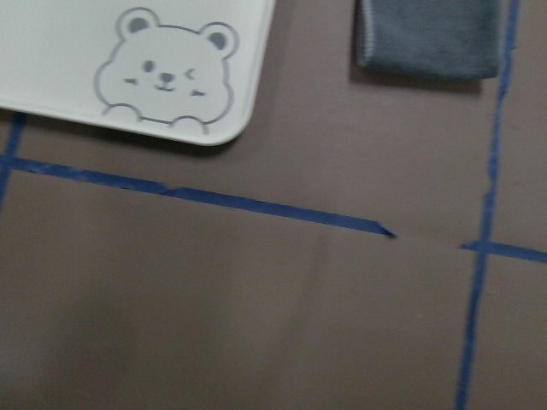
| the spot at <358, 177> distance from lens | 0.330 meters. |
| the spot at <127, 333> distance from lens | 0.305 meters. |
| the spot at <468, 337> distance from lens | 0.320 meters. |
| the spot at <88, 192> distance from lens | 0.316 meters. |
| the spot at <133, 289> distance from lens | 0.309 meters. |
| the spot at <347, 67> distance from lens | 0.342 meters. |
